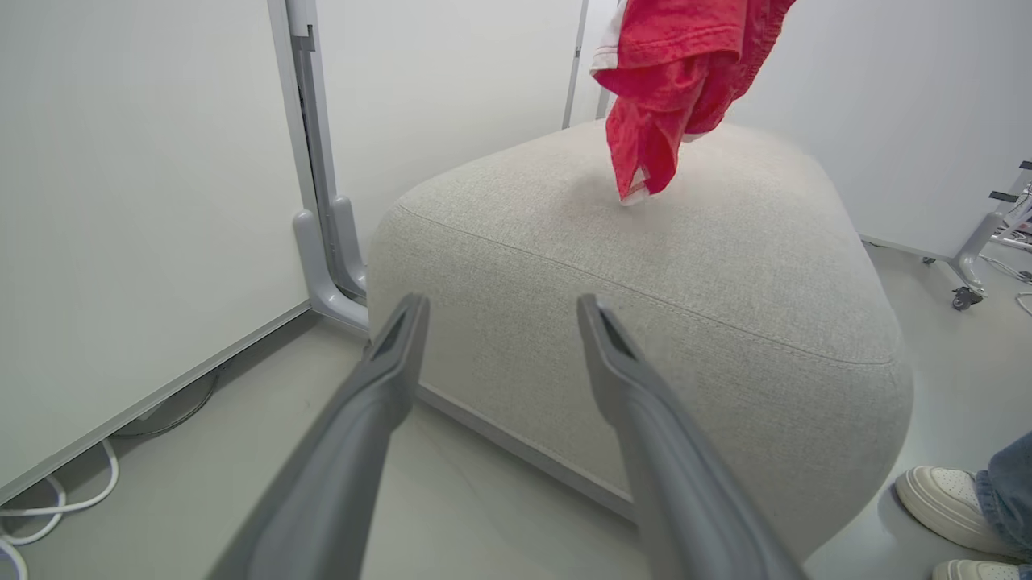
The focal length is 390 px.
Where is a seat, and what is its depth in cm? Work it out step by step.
Pixel: (646, 265)
Endpoints: (369, 244), (912, 378)
Size in pixels = √((912 − 369)² + (378 − 244)²) = 559 px
Real size ≈ 52.9 cm
Depth = focal length × real size ÷ size in pixels = 390 × 52.9 ÷ 559 = 36.9 cm
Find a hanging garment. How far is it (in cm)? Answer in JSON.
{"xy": [677, 81], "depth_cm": 30.4}
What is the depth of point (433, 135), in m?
0.848
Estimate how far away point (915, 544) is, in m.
0.469
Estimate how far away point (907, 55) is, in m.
0.974
